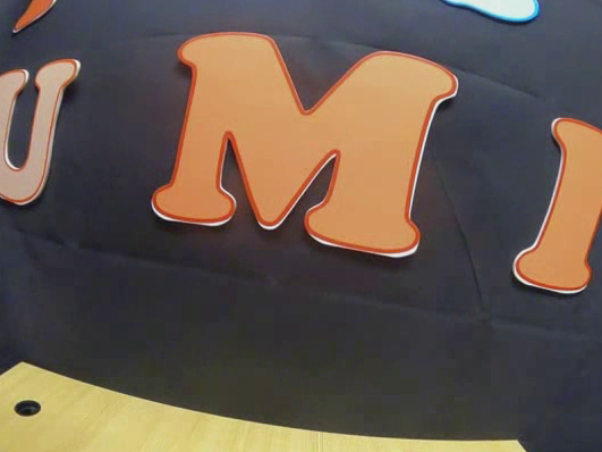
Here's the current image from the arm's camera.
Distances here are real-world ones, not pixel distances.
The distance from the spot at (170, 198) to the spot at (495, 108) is 42 centimetres.
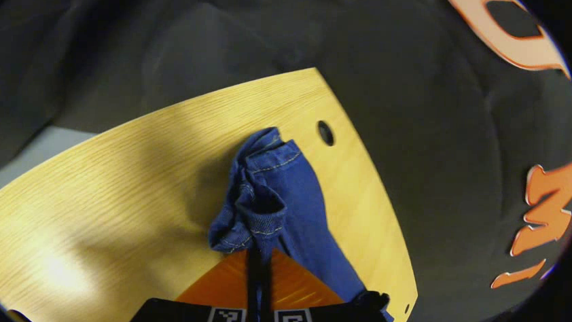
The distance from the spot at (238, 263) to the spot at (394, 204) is 58 centimetres.
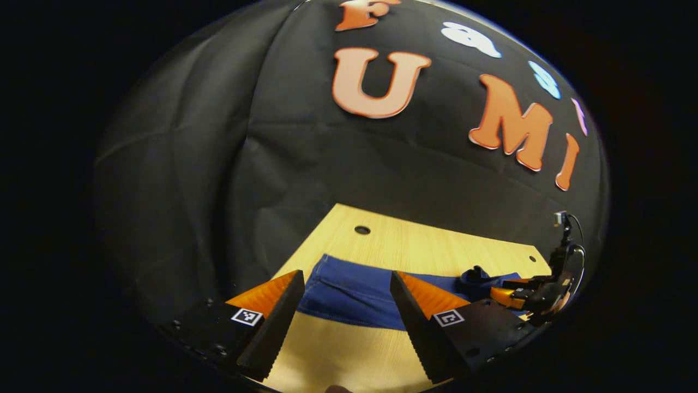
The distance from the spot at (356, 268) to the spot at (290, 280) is 27 centimetres.
